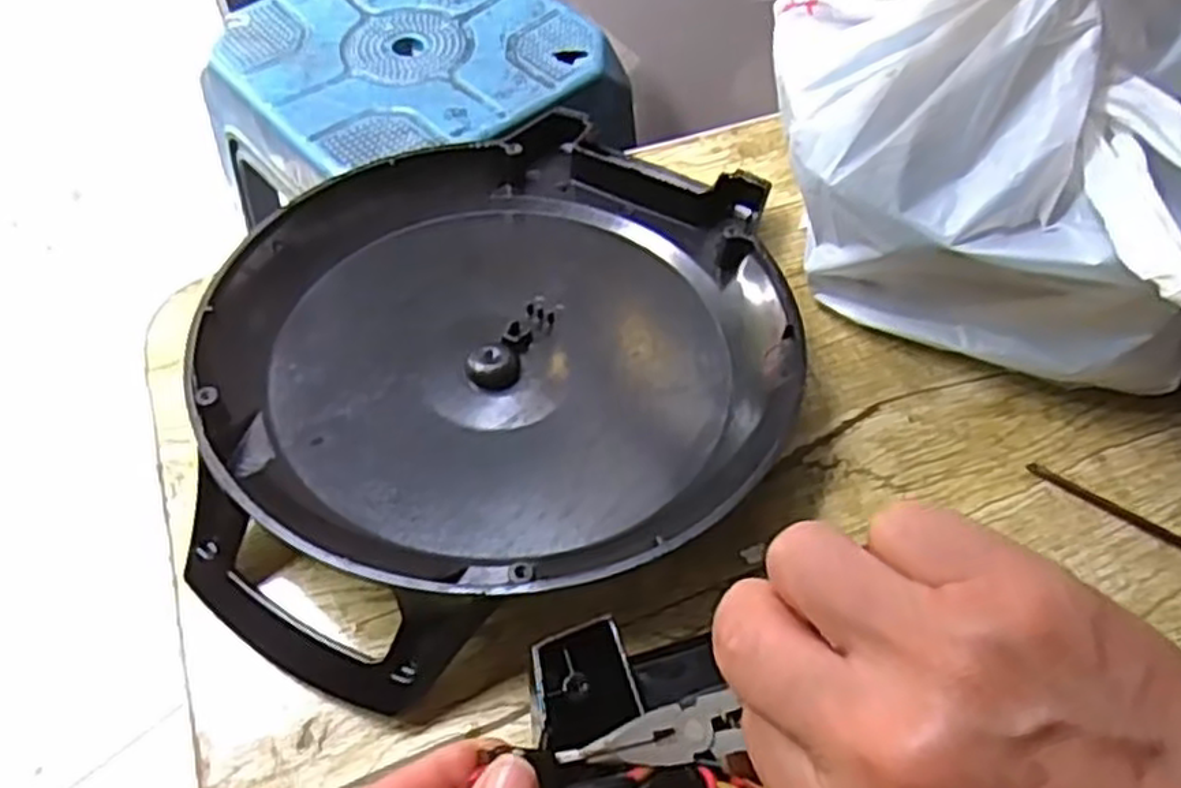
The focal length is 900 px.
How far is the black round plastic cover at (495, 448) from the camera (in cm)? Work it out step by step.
Opposite edges: (186, 409), (800, 409)
True size ≈ 33.4 cm
Size in the image = 800 - 186 = 614 px
Depth = focal length · true size / size in the image = 900 · 33.4 / 614 = 49.0 cm
